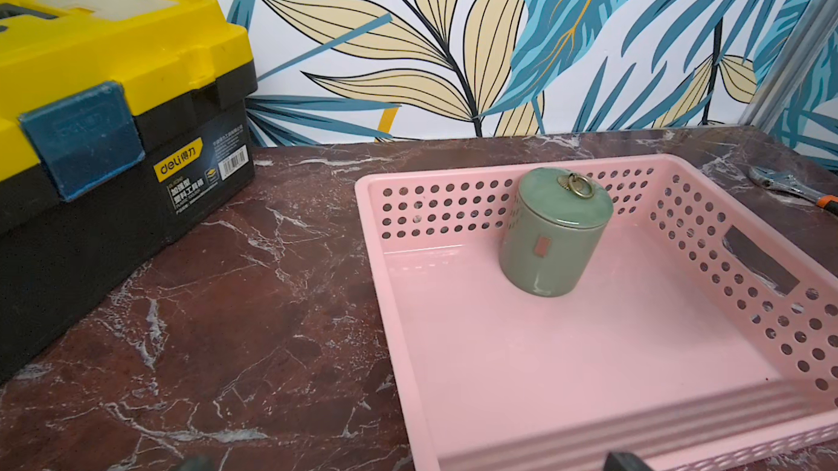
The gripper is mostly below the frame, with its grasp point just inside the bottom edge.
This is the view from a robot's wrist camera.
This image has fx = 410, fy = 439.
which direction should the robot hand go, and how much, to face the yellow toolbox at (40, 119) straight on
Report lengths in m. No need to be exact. Left: 0.22 metres, up: 0.04 metres
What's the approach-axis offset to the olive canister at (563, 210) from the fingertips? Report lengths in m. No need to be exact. 0.24 metres
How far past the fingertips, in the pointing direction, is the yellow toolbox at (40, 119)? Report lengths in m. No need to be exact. 0.19 metres
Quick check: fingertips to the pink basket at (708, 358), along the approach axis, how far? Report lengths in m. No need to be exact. 0.20 metres
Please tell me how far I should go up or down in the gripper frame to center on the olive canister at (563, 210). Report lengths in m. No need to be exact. Down: 0.04 metres
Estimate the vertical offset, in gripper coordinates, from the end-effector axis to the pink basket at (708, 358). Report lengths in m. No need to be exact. Down: 0.15 metres
